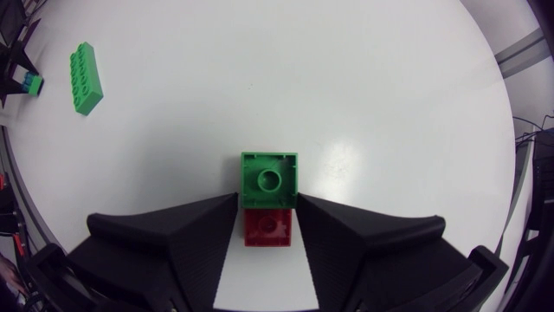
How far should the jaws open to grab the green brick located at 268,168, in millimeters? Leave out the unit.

32

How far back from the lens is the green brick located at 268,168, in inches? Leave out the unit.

4.3

